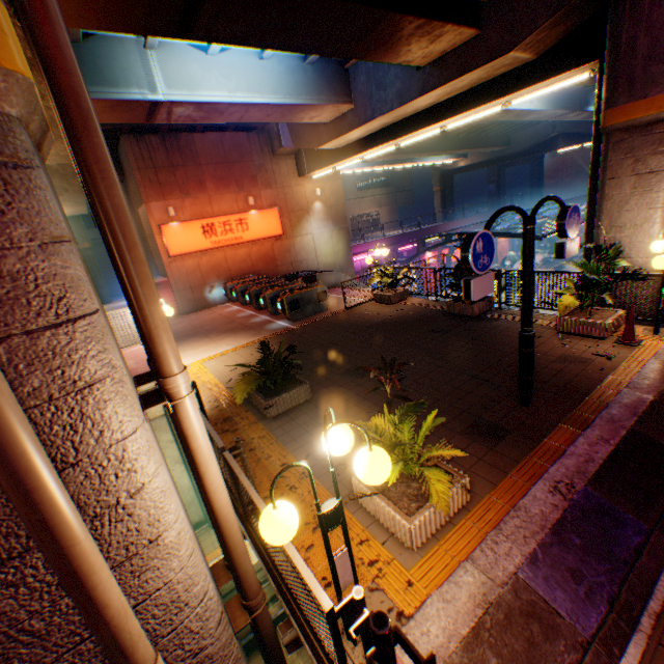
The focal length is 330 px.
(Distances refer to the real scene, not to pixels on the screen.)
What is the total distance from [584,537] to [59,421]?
494cm

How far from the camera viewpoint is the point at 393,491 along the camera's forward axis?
13.4 ft

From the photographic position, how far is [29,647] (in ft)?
6.42

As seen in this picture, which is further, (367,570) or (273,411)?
(273,411)

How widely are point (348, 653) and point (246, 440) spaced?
12.6ft

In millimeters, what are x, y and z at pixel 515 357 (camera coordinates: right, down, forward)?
(4180, 580, 7578)

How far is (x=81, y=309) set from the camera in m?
1.89

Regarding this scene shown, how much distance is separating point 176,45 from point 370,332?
1021 centimetres

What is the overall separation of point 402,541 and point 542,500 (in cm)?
178

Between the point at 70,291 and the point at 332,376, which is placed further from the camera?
the point at 332,376

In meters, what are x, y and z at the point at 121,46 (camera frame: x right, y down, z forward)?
(-5.68, -7.73, 8.98)

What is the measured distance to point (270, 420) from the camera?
6.83 m

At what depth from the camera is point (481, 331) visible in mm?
9273

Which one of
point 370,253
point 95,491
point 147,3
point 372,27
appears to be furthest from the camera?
point 370,253

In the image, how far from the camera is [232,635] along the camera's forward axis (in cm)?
301

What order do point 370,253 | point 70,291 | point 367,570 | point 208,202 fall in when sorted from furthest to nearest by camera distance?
1. point 370,253
2. point 208,202
3. point 367,570
4. point 70,291

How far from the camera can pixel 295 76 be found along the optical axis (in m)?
11.8

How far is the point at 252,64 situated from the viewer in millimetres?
10906

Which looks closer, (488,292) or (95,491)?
(95,491)

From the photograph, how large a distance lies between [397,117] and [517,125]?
30607 millimetres

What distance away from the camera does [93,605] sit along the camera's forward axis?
70.9 inches

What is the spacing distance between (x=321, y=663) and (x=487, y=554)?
6.45 ft

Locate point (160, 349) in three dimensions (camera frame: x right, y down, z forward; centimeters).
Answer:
(-128, 13, 247)
